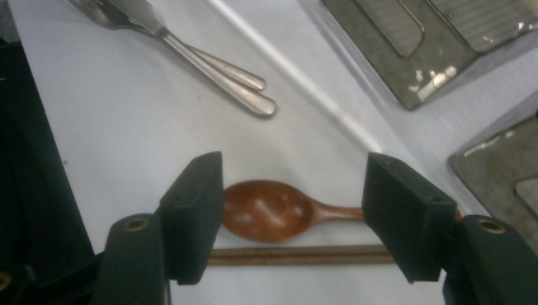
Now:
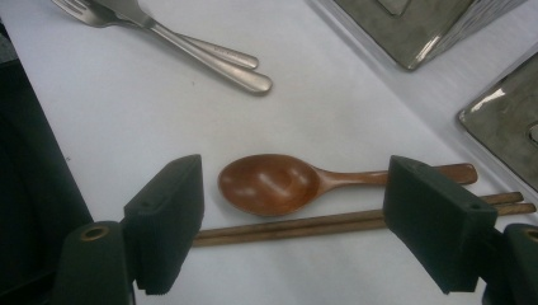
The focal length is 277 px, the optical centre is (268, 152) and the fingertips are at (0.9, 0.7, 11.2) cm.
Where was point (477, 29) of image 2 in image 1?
[477, 76]
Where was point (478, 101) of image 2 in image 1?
[471, 147]
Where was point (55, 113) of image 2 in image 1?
[56, 113]
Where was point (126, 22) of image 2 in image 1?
[138, 27]
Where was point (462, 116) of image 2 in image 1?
[454, 160]
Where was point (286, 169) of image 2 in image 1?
[282, 196]
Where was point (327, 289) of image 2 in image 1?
out of view
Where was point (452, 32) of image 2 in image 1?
[455, 80]
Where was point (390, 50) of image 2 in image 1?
[393, 87]
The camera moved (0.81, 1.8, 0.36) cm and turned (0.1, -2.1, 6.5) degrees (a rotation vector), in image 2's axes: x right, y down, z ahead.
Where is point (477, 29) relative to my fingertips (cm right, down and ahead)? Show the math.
Same point in image 1: (477, 76)
Lens distortion: small
Without the rotation = (477, 76) rotated by (-0.1, 2.1, -6.5) degrees = (483, 50)
Parallax in y = 50 - 29 = 21 px
Pixels from centre = 50 - 152 = -102 px
Depth = (focal length * move down - pixels from centre * move ahead) / parallax = (277 * 1.8 - (-102) * 0.36) / 21 = (498.6 - (-36.72)) / 21 = 535.32 / 21 = 25.5 cm
Right of the camera: about 19.5 cm
Down from the camera: about -11.4 cm
Offset = (right, down, depth) - fingertips = (19.5, -11.4, 25.5) - (0.9, 0.7, 11.2) = (18.6, -12.1, 14.3) cm
Between the fingers? no
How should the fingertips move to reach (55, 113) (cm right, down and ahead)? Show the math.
Same point in image 1: (56, 113)
Lens distortion: small
Without the rotation = (56, 113) rotated by (-0.1, 2.1, -6.5) degrees = (69, 138)
Parallax in y = 138 - 113 = 25 px
Pixels from centre = 138 - 152 = -14 px
Depth = (focal length * move down - pixels from centre * move ahead) / parallax = (277 * 1.8 - (-14) * 0.36) / 25 = (498.6 - (-5.04)) / 25 = 503.64 / 25 = 20.1 cm
Right of the camera: about -15.7 cm
Down from the camera: about -2.9 cm
Offset = (right, down, depth) - fingertips = (-15.7, -2.9, 20.1) - (0.9, 0.7, 11.2) = (-16.6, -3.6, 8.9) cm
Between the fingers? no
